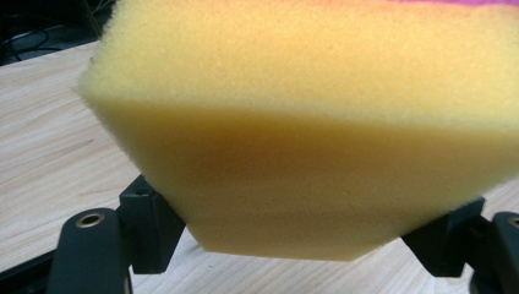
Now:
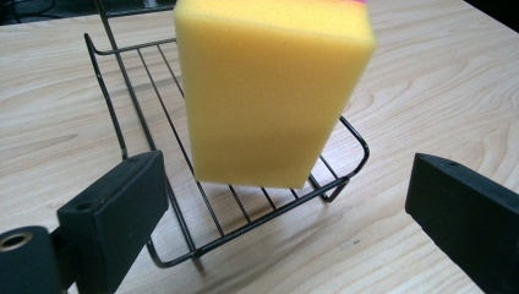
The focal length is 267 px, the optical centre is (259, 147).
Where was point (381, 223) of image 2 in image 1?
hidden
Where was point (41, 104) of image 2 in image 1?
[61, 120]
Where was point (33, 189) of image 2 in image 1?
[67, 183]
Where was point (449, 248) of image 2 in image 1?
on the gripper
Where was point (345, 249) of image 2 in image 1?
hidden
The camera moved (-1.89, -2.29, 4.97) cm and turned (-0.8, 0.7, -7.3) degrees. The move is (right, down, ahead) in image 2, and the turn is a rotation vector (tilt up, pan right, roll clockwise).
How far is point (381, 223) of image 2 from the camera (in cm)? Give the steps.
In image 1: hidden, so can't triangulate
Estimated depth: about 20.7 cm
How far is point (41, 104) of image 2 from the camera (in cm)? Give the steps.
In image 1: (61, 120)
Lens distortion: small
With the camera's turn undone = (61, 120) rotated by (0.8, -0.7, 7.3) degrees = (61, 91)
Parallax in x = 61 - 41 = 20 px
Pixels from centre = 61 - 259 = -198 px
Depth = (focal length * move right - pixels from centre * move ahead) / parallax = (267 * (-1.89) - (-198) * 4.97) / 20 = (-504.63 - (-984.06)) / 20 = 479.43 / 20 = 24.0 cm
